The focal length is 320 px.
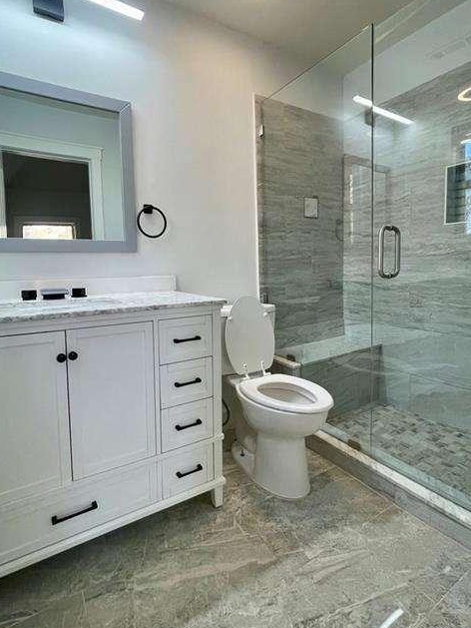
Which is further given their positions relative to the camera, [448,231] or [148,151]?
[448,231]

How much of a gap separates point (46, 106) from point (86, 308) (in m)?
1.05

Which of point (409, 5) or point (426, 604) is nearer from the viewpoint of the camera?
point (426, 604)

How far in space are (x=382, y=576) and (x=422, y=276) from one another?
1679 millimetres

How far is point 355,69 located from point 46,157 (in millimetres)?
2107

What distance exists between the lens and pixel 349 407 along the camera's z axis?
2203 millimetres

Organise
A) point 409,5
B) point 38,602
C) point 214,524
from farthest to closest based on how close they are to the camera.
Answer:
point 409,5
point 214,524
point 38,602

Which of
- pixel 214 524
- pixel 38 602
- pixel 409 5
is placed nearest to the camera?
pixel 38 602

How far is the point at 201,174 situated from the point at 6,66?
103 cm

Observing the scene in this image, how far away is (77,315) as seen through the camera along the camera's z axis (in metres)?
1.09

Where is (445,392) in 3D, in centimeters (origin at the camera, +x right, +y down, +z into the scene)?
(132, 49, 217)

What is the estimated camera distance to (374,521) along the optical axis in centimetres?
149

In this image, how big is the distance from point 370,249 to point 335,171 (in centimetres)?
64

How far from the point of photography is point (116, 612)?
1106 mm

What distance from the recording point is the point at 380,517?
1.51m

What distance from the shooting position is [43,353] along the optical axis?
41.6 inches

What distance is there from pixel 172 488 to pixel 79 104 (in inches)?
71.9

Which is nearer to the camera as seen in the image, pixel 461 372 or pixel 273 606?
pixel 273 606

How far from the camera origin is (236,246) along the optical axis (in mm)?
2108

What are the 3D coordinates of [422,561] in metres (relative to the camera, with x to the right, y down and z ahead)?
(0.69, 0.91, 1.31)

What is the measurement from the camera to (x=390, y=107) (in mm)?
2164

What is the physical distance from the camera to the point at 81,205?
152 cm

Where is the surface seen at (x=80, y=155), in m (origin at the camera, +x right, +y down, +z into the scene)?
(-0.78, -0.80, 1.51)
